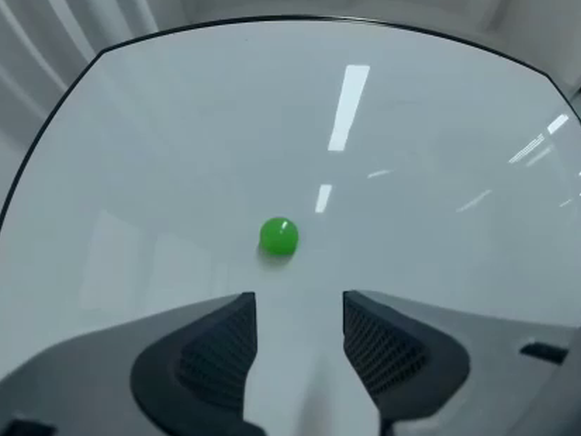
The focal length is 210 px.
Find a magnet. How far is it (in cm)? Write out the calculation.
Position in the image: (279, 239)
Endpoints: (279, 217), (279, 255)
Span in the image = 255 - 217 = 38 px
Real span ≈ 3.0 cm
Distance from the camera = focal length · real span / span in the image = 210 · 3.0 / 38 = 16.6 cm
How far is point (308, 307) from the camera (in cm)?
15.0
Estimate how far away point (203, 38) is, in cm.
33.2
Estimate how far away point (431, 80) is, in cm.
27.5
